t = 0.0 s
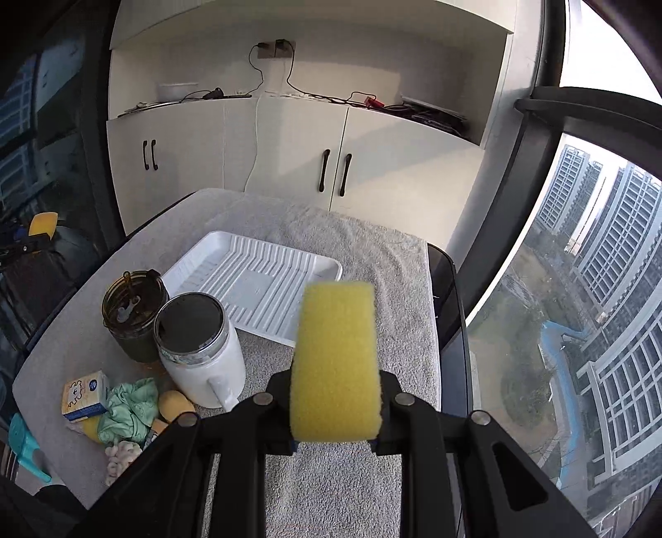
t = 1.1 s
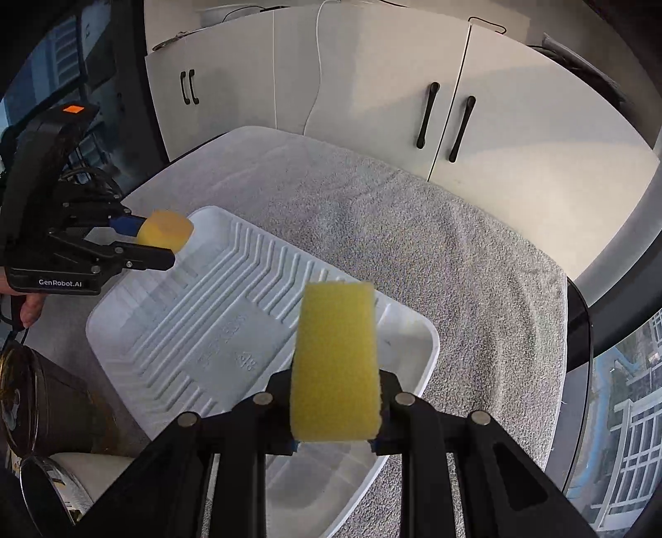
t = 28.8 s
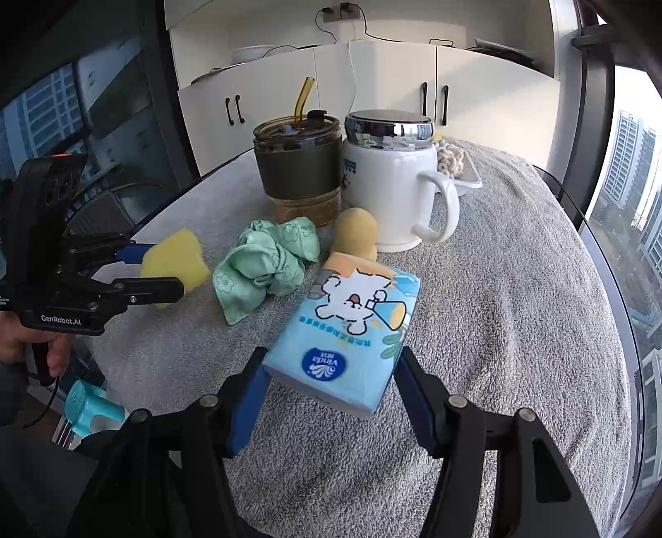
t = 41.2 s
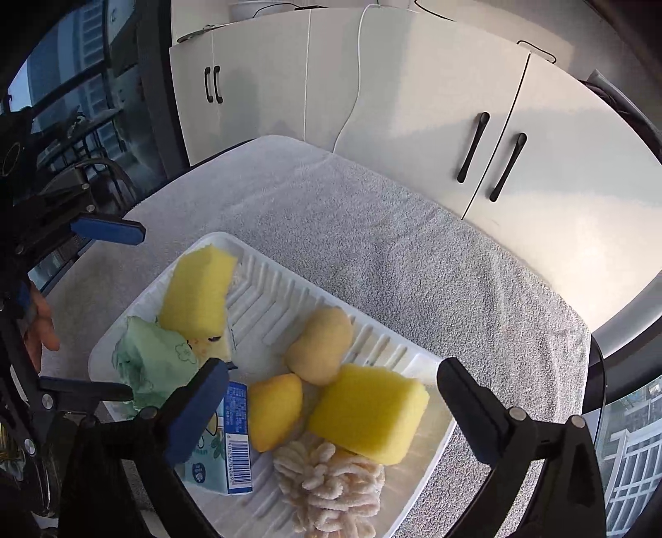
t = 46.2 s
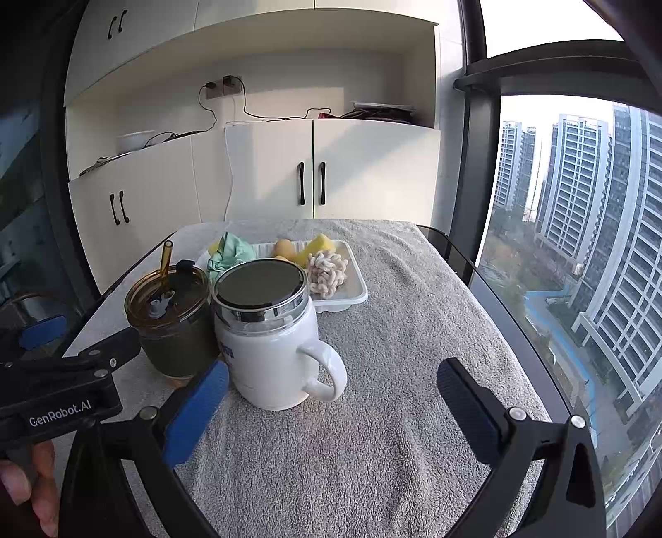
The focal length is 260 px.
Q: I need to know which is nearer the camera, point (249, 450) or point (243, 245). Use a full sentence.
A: Of point (249, 450) and point (243, 245), the lower depth value goes to point (249, 450).
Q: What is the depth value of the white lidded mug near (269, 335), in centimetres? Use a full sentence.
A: The white lidded mug near (269, 335) appears at a camera distance of 17.0 centimetres.
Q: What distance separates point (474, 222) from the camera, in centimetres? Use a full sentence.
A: The camera is separated from point (474, 222) by 69.6 centimetres.
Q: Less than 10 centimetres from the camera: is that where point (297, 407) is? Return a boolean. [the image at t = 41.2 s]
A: False
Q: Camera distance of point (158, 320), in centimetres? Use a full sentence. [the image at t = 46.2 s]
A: The estimated depth of point (158, 320) from the camera is 16.6 centimetres.
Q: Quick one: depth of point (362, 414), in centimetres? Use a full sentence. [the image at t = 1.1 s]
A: Looking through the camera, point (362, 414) is about 6.3 centimetres away.
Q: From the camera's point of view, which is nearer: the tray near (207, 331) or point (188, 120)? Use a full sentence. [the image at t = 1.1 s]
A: Of point (188, 120) and the tray near (207, 331), the one nearer the lens is the tray near (207, 331).
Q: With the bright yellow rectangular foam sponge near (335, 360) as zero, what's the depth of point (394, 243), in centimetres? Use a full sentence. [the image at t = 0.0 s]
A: Point (394, 243) is more remote from the camera than the bright yellow rectangular foam sponge near (335, 360) by 51.9 centimetres.
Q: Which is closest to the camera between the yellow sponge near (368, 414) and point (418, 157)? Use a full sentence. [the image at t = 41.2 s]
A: Between point (418, 157) and the yellow sponge near (368, 414), the nearer to the camera turns out to be the yellow sponge near (368, 414).
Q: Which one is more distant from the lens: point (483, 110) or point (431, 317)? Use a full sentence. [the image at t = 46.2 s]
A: Between point (431, 317) and point (483, 110), the one that lies farther from the camera is point (483, 110).
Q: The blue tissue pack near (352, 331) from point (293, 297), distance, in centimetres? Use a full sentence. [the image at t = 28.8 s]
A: The actual distance between the blue tissue pack near (352, 331) and point (293, 297) is close to 10.2 centimetres.
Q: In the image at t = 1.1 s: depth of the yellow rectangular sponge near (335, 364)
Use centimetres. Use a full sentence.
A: The yellow rectangular sponge near (335, 364) is at a depth of 7.1 centimetres.
